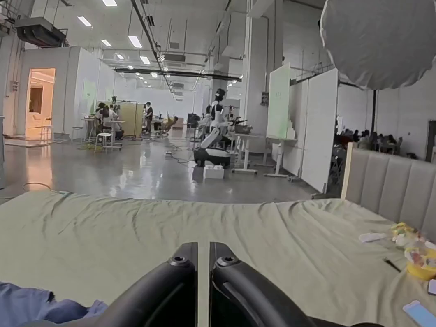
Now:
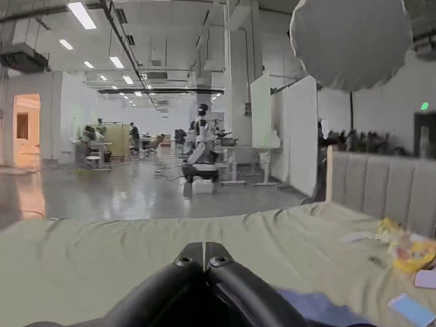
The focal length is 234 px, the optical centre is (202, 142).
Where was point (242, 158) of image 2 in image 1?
[255, 147]
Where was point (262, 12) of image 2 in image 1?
[286, 2]
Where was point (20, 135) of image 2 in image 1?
[33, 109]
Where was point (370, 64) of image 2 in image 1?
[398, 64]
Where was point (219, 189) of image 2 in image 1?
[230, 176]
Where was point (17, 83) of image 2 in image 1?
[33, 56]
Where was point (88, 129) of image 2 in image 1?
[101, 106]
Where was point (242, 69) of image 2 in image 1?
[262, 58]
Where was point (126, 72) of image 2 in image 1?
[144, 52]
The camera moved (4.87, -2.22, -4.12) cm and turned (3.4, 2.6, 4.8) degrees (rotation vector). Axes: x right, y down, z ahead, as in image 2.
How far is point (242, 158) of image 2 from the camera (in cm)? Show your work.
Match in image 1: (255, 147)
Lens distortion: small
Without the rotation = (255, 147) rotated by (-3.4, -2.6, -4.8) degrees = (245, 157)
Shift in x = 245 − 242 = 3 px, too small to triangulate
Depth by eye ≈ 617.6 cm
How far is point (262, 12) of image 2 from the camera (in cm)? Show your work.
Match in image 1: (286, 2)
Lens distortion: too large to triangulate
Depth by eye ≈ 697.4 cm
